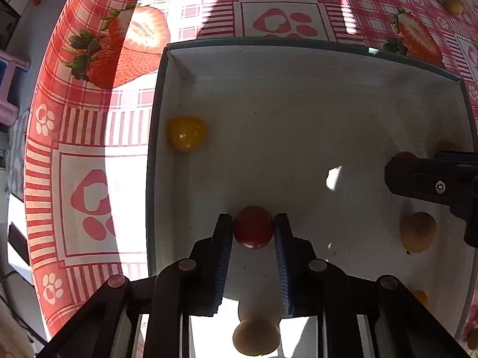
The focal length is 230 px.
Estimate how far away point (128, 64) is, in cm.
14.1
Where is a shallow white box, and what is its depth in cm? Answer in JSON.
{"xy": [312, 53], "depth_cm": 12.1}
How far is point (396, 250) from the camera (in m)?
0.128
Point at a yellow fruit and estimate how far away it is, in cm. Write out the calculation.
Location: (187, 133)
Endpoints: (187, 116), (187, 152)
Size in the image = 152 − 116 = 36 px
Physical size ≈ 2.0 cm
Depth = focal length × physical size ÷ size in the image = 230 × 2.0 ÷ 36 = 12.8 cm
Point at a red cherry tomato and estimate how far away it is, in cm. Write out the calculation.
Location: (253, 227)
Endpoints: (253, 205), (253, 249)
Size in the image = 249 − 205 = 44 px
Physical size ≈ 2.3 cm
Depth = focal length × physical size ÷ size in the image = 230 × 2.3 ÷ 44 = 12.0 cm
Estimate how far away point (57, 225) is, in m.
0.095
